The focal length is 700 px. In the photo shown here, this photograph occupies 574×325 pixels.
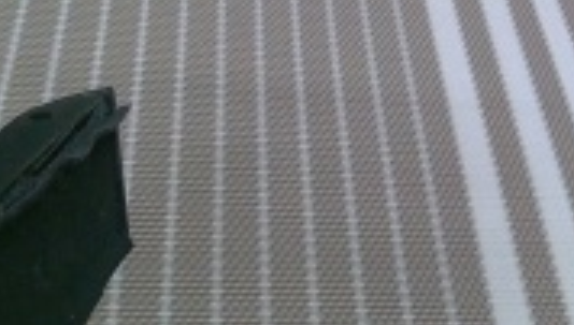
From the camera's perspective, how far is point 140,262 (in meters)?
0.19

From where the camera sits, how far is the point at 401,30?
0.804 ft

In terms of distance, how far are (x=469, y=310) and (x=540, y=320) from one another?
0.02 meters

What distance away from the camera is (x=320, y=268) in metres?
0.20

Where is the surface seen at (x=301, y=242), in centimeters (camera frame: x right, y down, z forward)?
(0.5, 2.2, 19.9)

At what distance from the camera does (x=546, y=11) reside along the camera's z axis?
260mm

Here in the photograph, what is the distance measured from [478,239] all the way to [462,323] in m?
0.03

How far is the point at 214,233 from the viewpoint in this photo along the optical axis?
198mm

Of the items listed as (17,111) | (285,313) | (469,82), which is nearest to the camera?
(285,313)

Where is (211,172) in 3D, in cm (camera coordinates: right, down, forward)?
(-2.1, 0.2, 20.8)

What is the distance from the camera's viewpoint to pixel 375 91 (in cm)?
23.0

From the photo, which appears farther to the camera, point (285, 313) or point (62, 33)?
point (62, 33)

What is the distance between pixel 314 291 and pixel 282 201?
0.092 ft

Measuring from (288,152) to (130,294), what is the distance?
6.0cm

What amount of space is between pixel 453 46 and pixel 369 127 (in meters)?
0.05

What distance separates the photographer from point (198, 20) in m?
0.24

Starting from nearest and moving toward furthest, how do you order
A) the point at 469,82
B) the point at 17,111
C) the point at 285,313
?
the point at 285,313 → the point at 17,111 → the point at 469,82

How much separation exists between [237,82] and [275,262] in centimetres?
6.2

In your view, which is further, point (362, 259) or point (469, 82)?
point (469, 82)

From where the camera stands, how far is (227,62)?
22.8 cm

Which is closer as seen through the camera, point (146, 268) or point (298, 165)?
point (146, 268)

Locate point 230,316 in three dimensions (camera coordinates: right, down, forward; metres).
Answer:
(-0.014, 0.039, 0.186)

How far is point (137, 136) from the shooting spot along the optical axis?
21.0cm
